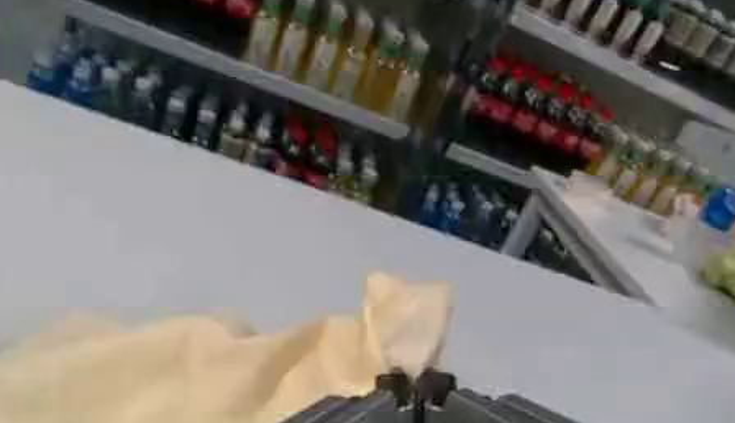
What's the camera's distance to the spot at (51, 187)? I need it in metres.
0.432 metres.

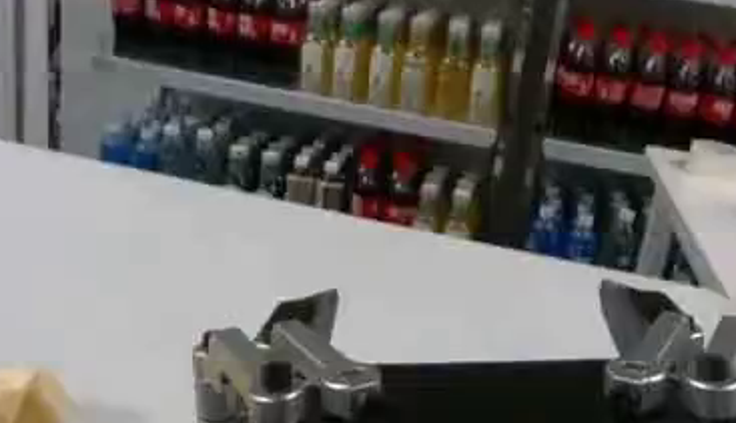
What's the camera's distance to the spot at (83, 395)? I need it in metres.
0.382 metres.

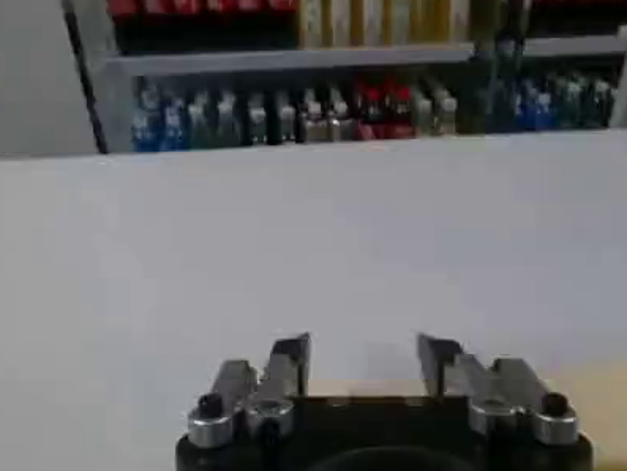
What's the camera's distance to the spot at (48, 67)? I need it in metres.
1.766 metres.

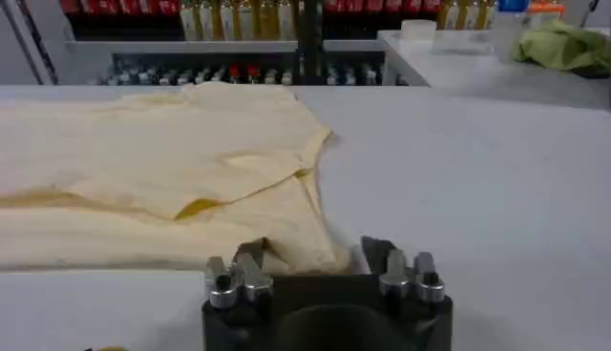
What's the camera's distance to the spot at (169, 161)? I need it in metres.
0.334 metres.

